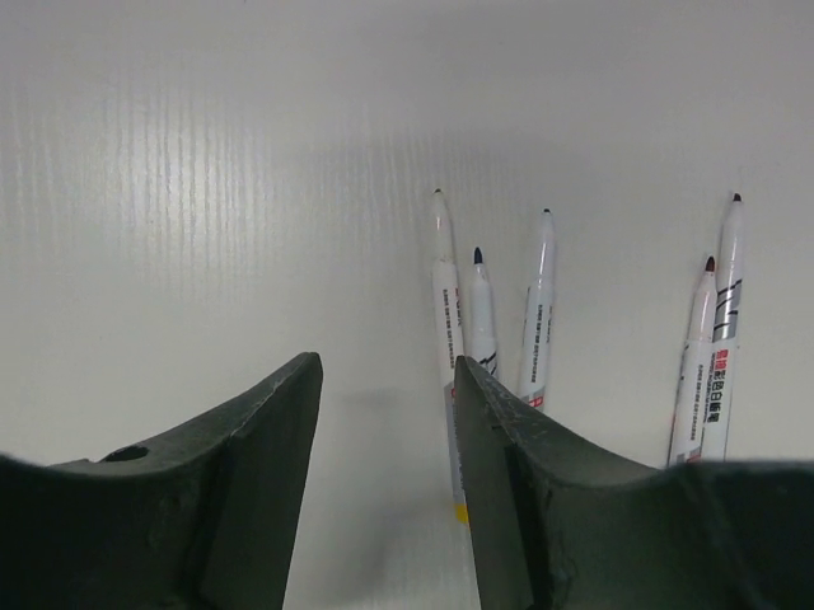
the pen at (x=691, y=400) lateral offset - 4 inches right
